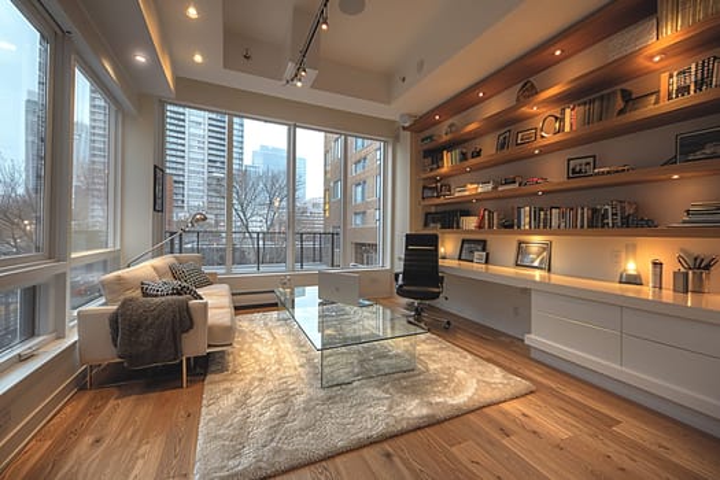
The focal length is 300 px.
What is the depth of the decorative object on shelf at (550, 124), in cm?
287.9
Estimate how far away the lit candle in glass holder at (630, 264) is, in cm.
241.0
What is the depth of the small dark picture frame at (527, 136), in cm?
310.7
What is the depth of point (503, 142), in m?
3.378
